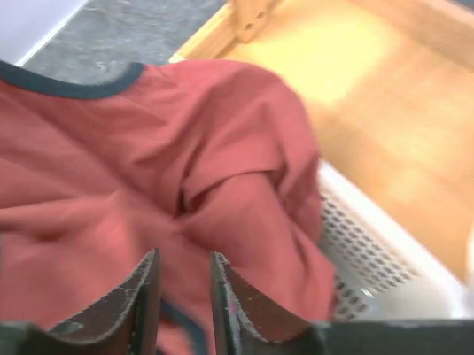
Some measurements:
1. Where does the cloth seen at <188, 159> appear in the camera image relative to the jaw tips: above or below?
above
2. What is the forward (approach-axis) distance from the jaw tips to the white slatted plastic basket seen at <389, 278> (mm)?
approximately 74 mm
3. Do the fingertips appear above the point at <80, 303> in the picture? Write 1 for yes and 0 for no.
1
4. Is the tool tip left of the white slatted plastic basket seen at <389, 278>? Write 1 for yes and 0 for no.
1
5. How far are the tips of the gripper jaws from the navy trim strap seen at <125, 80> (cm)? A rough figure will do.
approximately 23 cm
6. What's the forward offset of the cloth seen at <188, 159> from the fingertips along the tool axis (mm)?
approximately 143 mm
